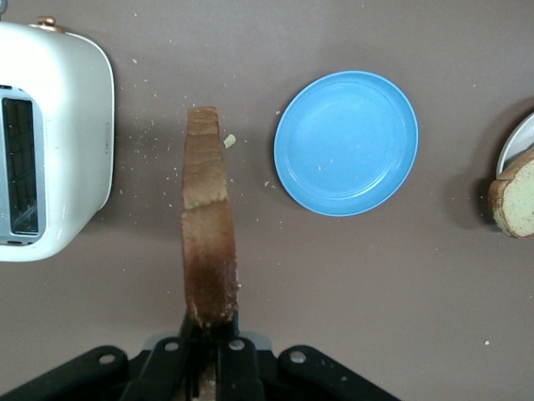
> How wide is the tan top bread slice @ (208, 236) from the gripper's point of view? Use cm.
1.8 cm.
> Seen from the camera, which is farther off, the tan top bread slice @ (208, 236) or the toaster?
The toaster.
